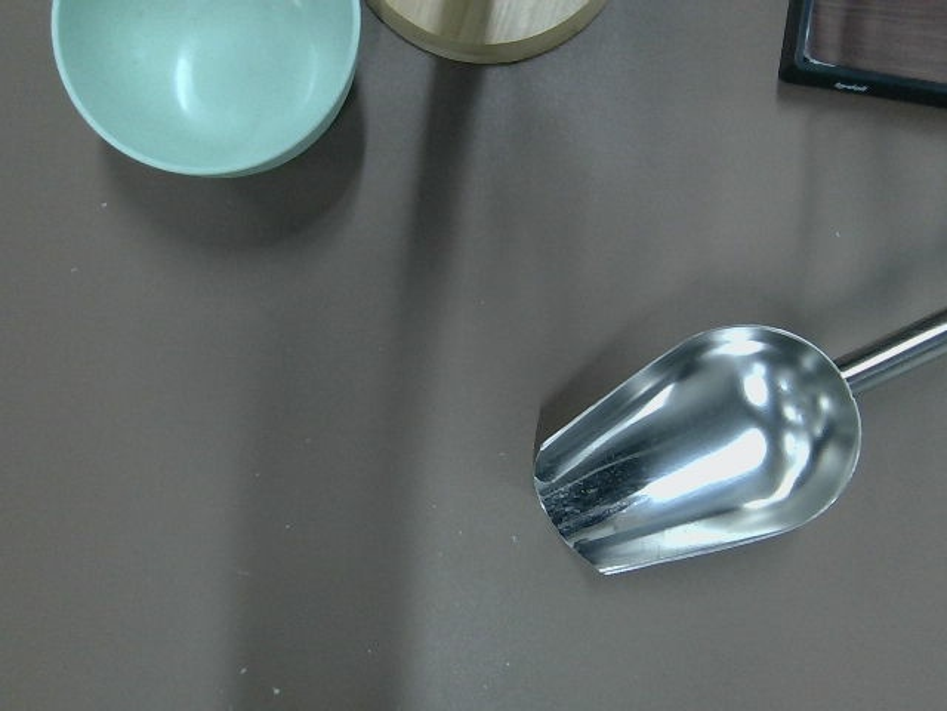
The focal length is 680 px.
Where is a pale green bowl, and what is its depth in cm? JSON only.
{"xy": [207, 73], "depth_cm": 35.0}
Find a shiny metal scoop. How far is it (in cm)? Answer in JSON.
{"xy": [702, 445], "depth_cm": 32.9}
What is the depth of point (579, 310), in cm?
35.2
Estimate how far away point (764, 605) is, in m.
0.35
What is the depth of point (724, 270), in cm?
35.2
